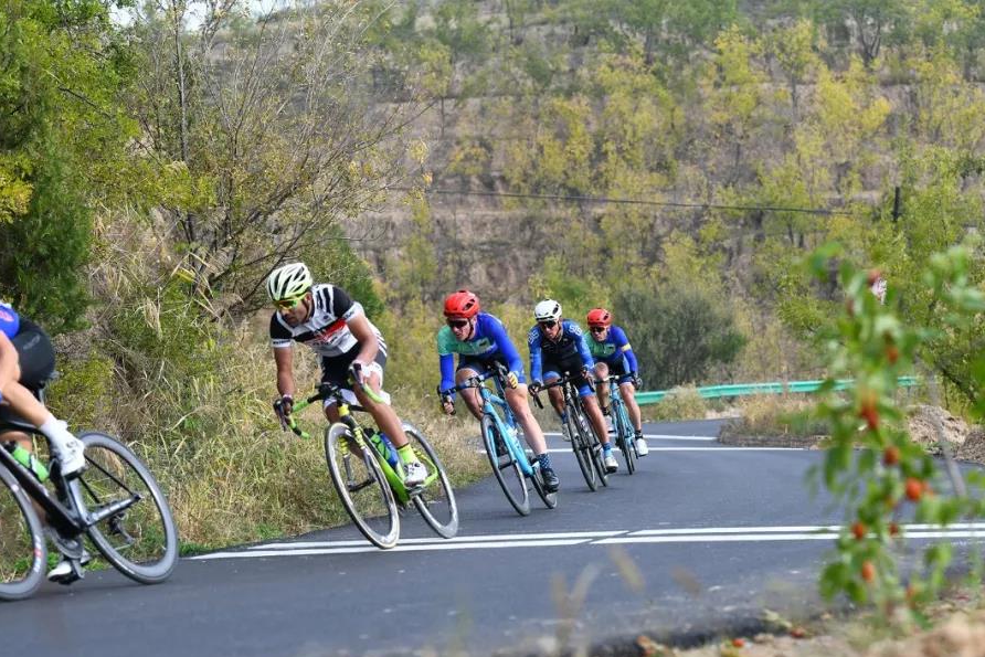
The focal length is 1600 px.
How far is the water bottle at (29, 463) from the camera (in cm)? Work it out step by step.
Edge pixels: (7, 442), (48, 478)
Real span: about 30.3 cm
Span in pixels = sqrt((48 - 7)^2 + (478 - 442)^2) = 55 px
Distance from the camera = focal length * real span / span in pixels = 1600 * 30.3 / 55 = 881.5 cm
